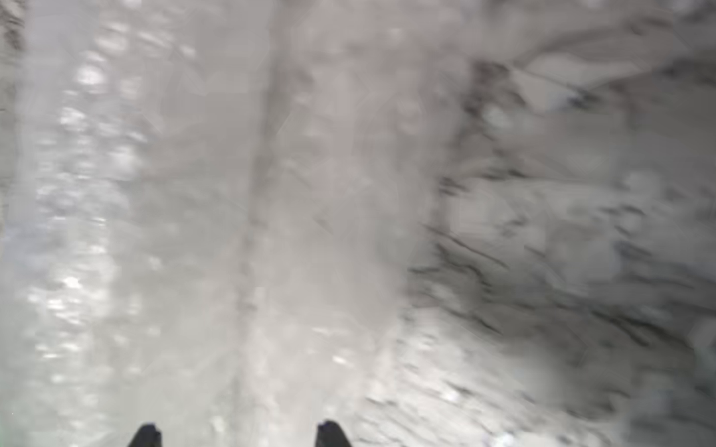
farther item, the point at (x=583, y=426) vs the point at (x=266, y=338) = The point at (x=266, y=338).
estimated 3D distance, the point at (x=266, y=338) to the point at (x=448, y=299) = 0.07m.
camera-to-point at (x=292, y=246) distance = 0.15m.
